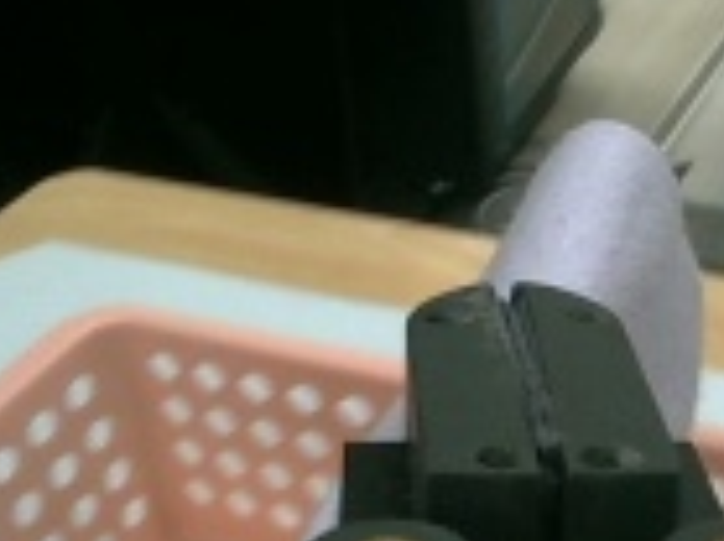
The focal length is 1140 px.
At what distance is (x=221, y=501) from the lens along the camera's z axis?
1.081ft

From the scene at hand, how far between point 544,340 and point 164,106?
1.52m

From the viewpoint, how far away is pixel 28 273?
1.644 ft

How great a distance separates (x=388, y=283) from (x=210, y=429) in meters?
0.17

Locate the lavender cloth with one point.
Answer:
[617,226]

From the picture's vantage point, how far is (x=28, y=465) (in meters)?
0.29

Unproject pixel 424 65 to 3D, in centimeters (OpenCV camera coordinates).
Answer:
(8.3, -26.7, 149.0)

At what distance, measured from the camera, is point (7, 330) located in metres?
0.47

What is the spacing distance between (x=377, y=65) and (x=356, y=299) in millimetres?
1064

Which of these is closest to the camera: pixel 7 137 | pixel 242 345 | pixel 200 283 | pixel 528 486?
pixel 528 486

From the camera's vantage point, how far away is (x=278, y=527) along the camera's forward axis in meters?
0.32

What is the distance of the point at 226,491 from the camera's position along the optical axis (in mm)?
326

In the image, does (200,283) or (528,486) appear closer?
(528,486)

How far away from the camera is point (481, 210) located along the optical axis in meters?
1.63

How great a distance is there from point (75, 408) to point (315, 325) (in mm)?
141

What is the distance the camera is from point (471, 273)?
0.47 metres

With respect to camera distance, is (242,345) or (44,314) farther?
(44,314)

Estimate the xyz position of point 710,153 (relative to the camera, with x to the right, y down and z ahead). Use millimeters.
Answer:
(539, -180, 1733)
